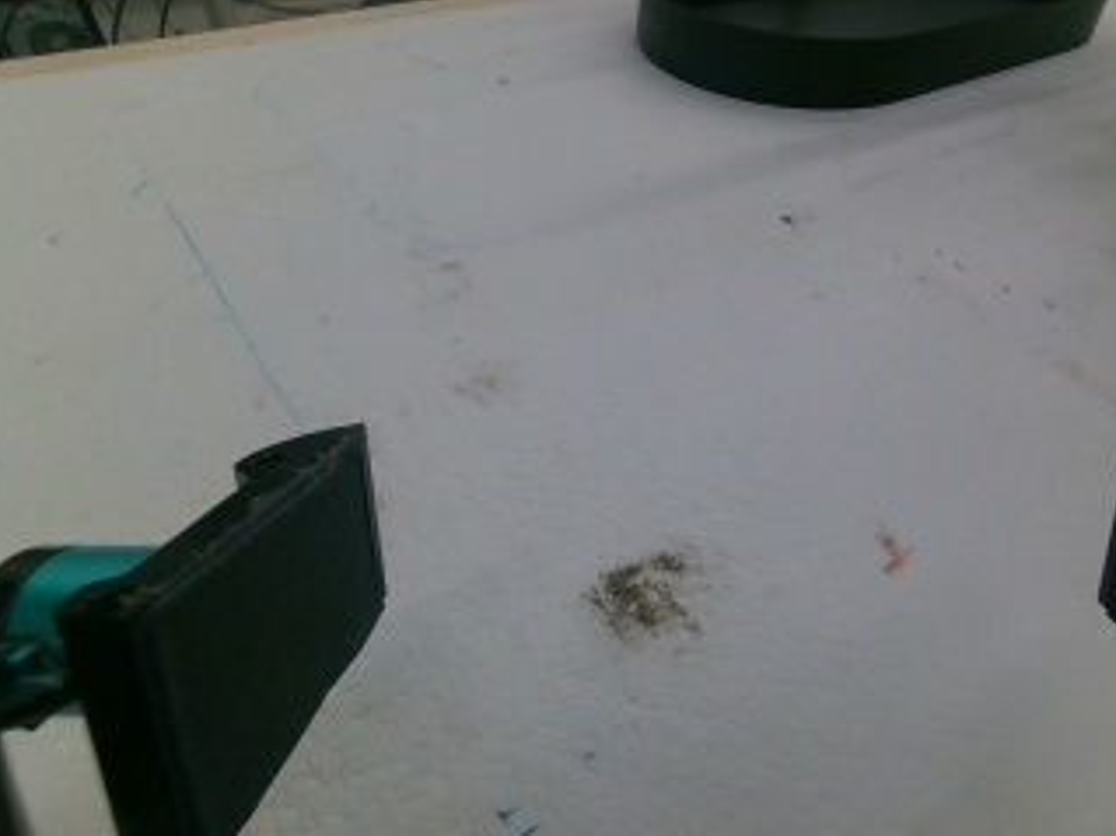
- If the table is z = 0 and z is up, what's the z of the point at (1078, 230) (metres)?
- approx. 0.00 metres
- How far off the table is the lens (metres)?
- approx. 0.14 metres
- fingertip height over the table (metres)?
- approx. 0.05 metres
